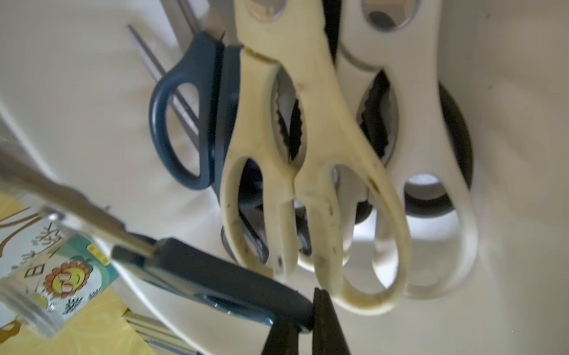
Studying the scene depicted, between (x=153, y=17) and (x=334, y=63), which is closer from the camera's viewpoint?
(x=334, y=63)

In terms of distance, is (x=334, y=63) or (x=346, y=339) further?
(x=346, y=339)

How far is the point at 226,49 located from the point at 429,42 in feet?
0.21

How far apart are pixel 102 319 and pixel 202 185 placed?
51.0cm

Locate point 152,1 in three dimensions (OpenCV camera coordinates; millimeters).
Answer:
(-57, -72, 105)

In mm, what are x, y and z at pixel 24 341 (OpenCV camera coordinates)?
(-383, 225, 386)

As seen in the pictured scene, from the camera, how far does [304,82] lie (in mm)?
67

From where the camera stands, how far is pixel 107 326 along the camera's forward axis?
46.5cm

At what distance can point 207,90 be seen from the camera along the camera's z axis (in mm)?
92

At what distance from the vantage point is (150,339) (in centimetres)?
49.2

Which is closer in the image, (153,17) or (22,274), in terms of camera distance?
(153,17)

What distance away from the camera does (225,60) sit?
8.4cm

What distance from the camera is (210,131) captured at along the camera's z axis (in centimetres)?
9.9

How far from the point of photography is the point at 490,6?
0.06 m

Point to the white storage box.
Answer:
[538, 140]

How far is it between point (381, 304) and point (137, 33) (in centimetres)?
14.8

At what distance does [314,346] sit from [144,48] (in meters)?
0.13

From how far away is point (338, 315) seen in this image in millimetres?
174
